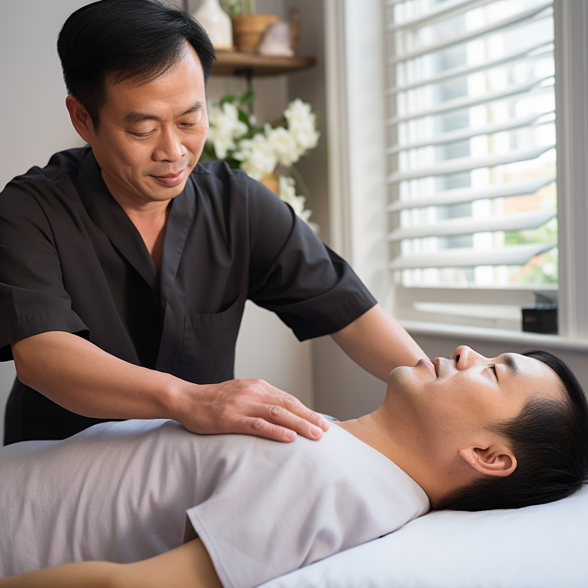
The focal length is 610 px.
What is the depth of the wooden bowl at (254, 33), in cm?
235.2
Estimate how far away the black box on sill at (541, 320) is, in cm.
181.9
